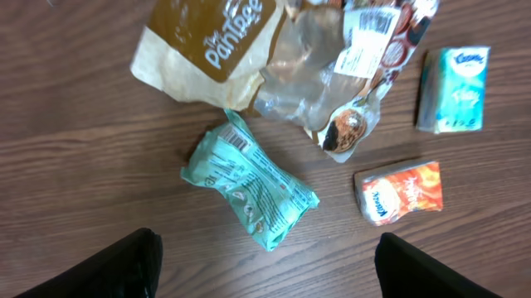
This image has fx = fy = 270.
Once the picture is rotated 180 degrees, which would have the smaller top-origin y pixel value, the teal pack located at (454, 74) or the pale green packet located at (270, 199)?
Answer: The pale green packet
To grab the pale green packet located at (270, 199) from the side while staying clear of the teal pack, approach from its left or right side, camera's view?
Answer: Left
Suppose the pale green packet located at (270, 199) was accidentally set down in the teal pack's spot. To return it, should it go left or right in this view?
Answer: Left
